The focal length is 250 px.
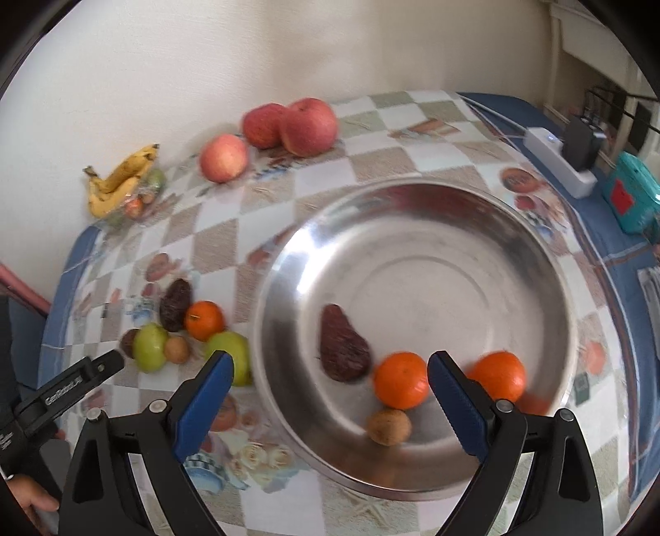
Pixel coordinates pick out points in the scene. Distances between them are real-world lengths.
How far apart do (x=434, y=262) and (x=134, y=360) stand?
33.9 centimetres

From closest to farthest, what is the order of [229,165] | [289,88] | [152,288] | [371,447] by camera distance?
[371,447]
[152,288]
[229,165]
[289,88]

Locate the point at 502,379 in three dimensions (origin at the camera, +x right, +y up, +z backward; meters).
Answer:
(0.103, -0.057, -0.117)

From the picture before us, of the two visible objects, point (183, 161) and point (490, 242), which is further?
point (183, 161)

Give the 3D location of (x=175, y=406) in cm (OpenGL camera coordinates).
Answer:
(-5.1, -4.1, -6.5)

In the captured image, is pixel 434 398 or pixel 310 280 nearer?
pixel 434 398

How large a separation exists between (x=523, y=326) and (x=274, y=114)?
391 millimetres

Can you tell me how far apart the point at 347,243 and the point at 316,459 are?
0.17 metres

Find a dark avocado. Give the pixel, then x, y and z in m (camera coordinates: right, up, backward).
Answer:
(342, 349), at (0.009, -0.041, -0.155)

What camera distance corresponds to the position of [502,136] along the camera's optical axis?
0.26m

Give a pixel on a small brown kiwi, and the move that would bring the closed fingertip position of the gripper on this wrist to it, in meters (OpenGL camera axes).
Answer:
(389, 427), offset (0.036, -0.052, -0.005)

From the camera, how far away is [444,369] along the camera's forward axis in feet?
0.30

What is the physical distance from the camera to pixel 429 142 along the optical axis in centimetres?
26.8

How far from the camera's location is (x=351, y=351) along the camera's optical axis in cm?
15.5

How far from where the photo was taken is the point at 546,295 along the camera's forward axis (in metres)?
0.14

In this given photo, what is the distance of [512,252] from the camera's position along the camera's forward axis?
0.17 metres

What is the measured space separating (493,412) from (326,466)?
10.1cm

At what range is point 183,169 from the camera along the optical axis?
41.0 centimetres

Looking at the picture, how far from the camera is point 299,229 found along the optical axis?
20.0cm
